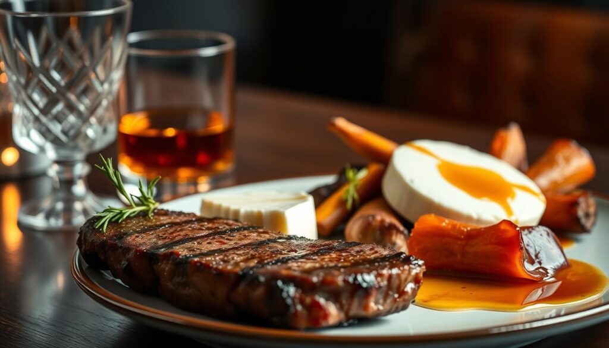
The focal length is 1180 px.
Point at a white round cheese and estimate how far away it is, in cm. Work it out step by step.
Pixel: (459, 185)
Opposite edges: (386, 171), (544, 202)
Span in pixels = sqrt((544 - 386)^2 + (202 - 171)^2) = 161 px
Actual span ≈ 8.8 cm
Depth = focal length * actual span / span in pixels = 1180 * 8.8 / 161 = 64.5 cm
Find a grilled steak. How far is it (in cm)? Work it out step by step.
Pixel: (253, 270)
Opposite edges: (78, 244), (416, 290)
Span in pixels = sqrt((416 - 78)^2 + (290 - 244)^2) = 341 px
Actual span ≈ 14.6 cm
Depth = focal length * actual span / span in pixels = 1180 * 14.6 / 341 = 50.5 cm
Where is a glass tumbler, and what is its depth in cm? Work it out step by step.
Pixel: (178, 110)
Opposite edges: (175, 196), (181, 30)
Span in pixels = sqrt((181 - 175)^2 + (196 - 30)^2) = 166 px
Actual span ≈ 10.6 cm
Depth = focal length * actual span / span in pixels = 1180 * 10.6 / 166 = 75.3 cm
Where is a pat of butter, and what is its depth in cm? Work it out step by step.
Pixel: (267, 210)
Opposite edges: (202, 202), (314, 217)
Span in pixels = sqrt((314 - 202)^2 + (217 - 202)^2) = 113 px
Actual span ≈ 5.8 cm
Depth = focal length * actual span / span in pixels = 1180 * 5.8 / 113 = 60.6 cm
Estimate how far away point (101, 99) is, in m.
0.68
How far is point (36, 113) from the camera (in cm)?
66.8
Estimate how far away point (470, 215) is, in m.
0.61
